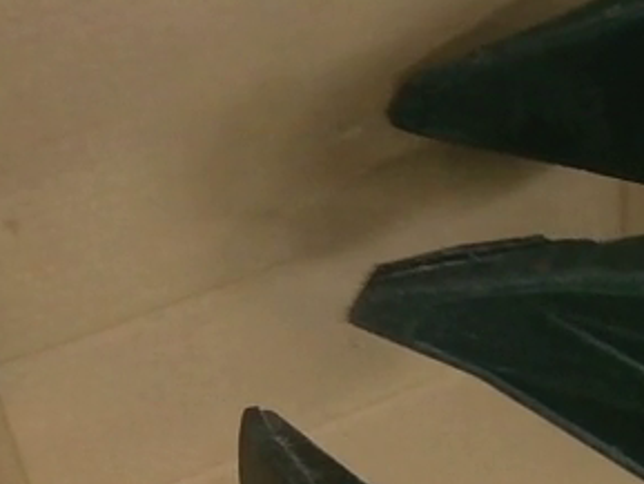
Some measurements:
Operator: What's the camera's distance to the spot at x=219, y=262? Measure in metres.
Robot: 0.237 metres
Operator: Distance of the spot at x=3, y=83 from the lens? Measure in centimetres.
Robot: 19.6 centimetres
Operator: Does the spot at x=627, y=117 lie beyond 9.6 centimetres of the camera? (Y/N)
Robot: Y
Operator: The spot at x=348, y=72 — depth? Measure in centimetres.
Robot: 23.6 centimetres
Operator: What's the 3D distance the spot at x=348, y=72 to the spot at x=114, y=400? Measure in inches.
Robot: 3.8 inches
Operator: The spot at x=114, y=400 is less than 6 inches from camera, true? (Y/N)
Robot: N
